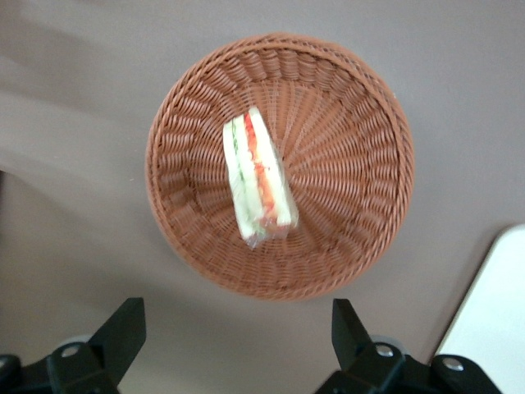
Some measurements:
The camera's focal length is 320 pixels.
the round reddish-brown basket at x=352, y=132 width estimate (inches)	11
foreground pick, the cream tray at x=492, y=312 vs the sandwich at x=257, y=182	sandwich
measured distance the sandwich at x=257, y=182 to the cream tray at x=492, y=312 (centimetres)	37
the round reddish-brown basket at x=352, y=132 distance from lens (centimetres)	37
